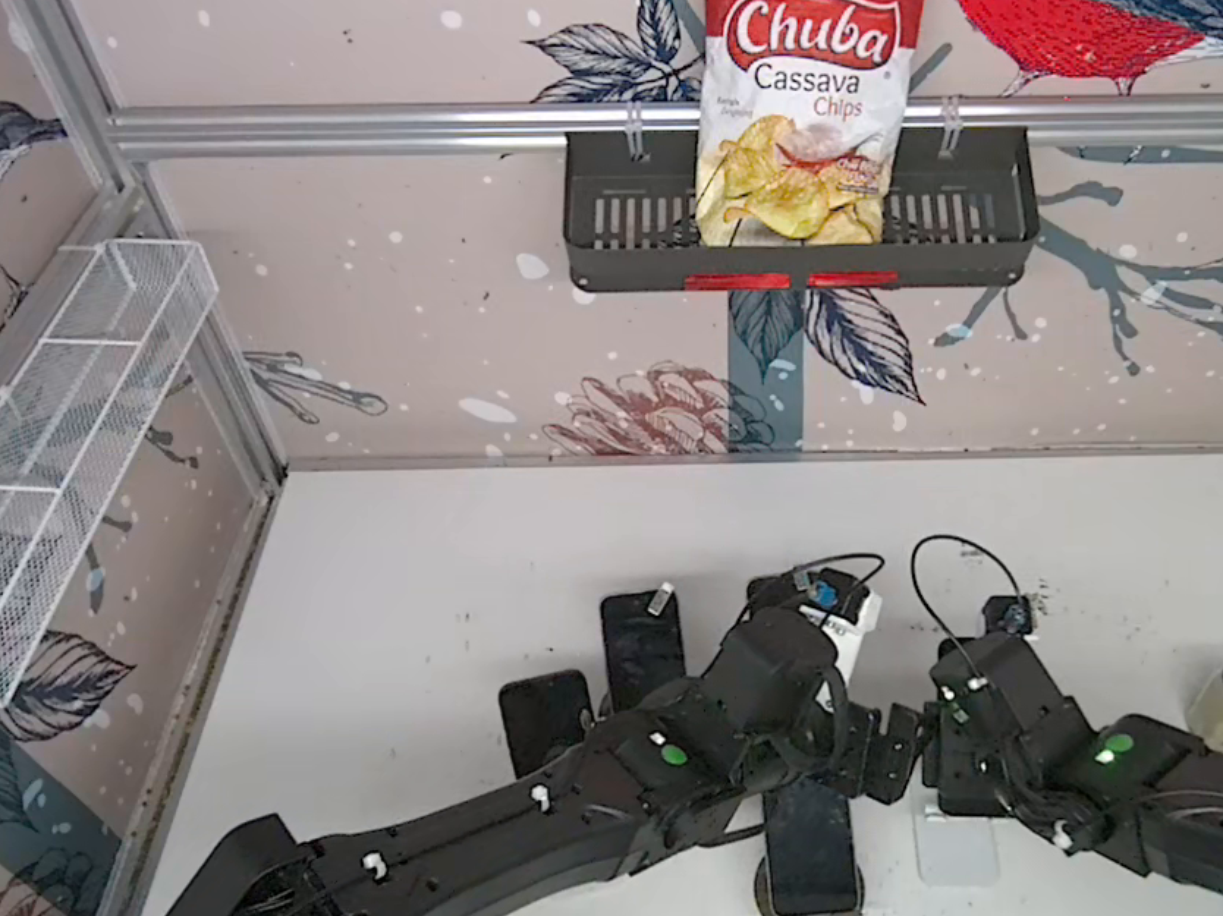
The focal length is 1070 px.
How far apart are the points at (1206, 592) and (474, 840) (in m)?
0.878
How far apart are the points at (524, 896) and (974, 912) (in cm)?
49.6
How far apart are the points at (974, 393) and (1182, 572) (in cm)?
30.1
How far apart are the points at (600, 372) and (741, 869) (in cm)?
57.2
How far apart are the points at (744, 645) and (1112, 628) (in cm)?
59.8
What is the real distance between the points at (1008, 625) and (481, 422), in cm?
70.5
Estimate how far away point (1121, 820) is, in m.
0.585
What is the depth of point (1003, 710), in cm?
66.0
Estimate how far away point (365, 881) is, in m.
0.470
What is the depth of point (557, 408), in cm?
122.9
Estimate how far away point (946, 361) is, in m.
1.193
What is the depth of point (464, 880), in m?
0.494
